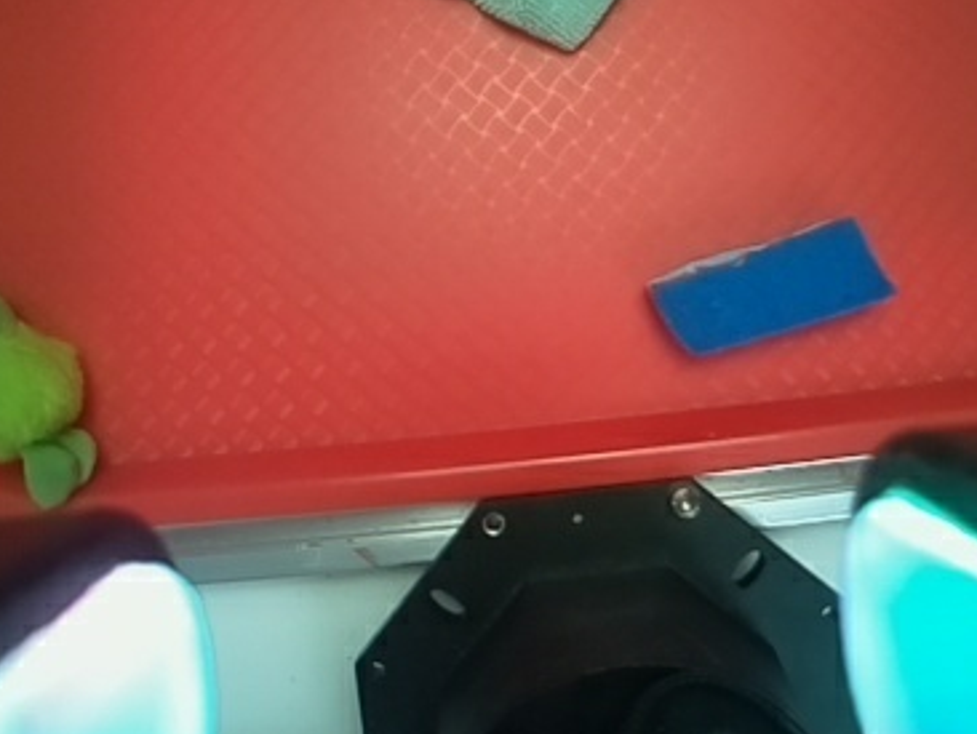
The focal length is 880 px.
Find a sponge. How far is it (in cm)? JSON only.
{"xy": [772, 286], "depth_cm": 26.2}
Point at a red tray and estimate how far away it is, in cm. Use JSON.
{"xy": [260, 452], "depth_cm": 27.6}
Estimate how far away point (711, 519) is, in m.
0.27
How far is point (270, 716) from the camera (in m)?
0.27
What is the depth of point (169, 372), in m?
0.28
